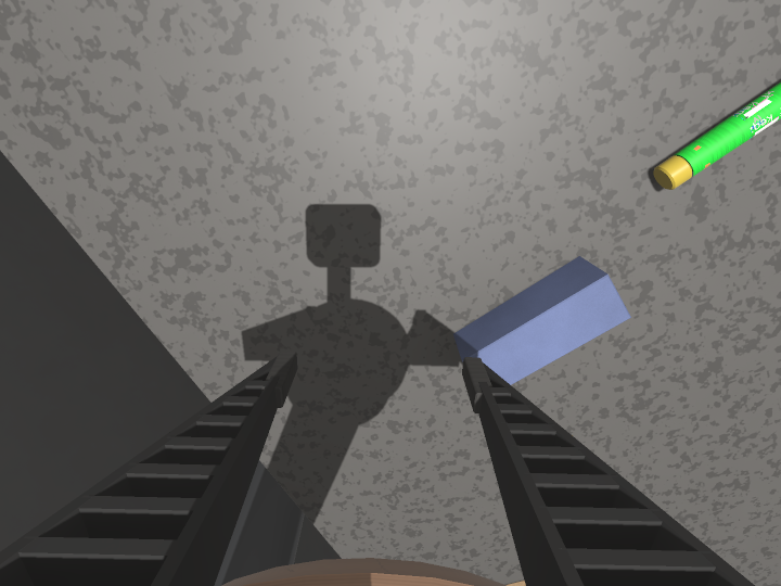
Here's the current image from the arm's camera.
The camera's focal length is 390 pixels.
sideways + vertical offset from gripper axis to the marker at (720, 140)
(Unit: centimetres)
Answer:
right 18.6 cm / up 8.0 cm
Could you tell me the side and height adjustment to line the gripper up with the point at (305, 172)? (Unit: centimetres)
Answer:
left 4.7 cm / up 6.2 cm
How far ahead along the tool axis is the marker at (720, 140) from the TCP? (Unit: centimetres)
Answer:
9.8 cm
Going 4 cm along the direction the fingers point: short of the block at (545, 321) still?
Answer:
yes
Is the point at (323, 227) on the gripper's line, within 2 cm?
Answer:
no
